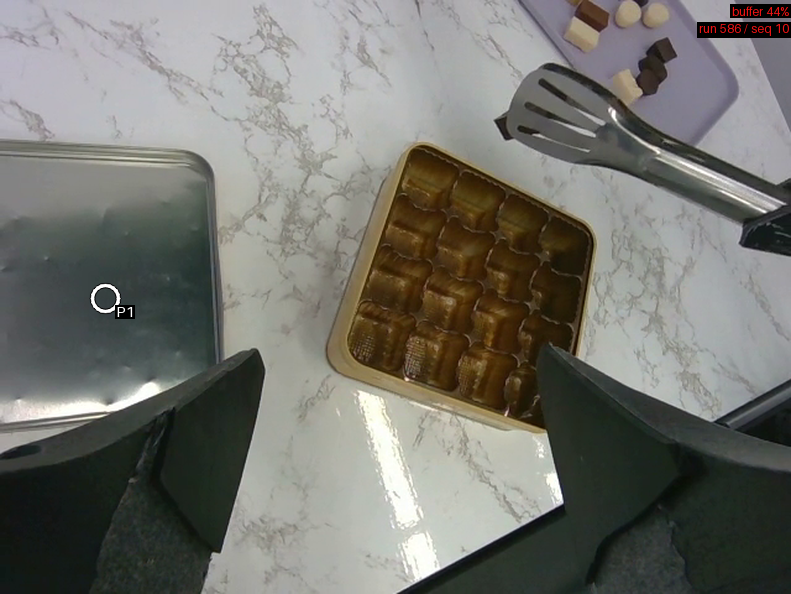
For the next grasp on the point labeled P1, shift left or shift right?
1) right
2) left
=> 2
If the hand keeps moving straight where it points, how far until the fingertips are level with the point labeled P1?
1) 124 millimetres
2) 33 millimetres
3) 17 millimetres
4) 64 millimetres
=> 1
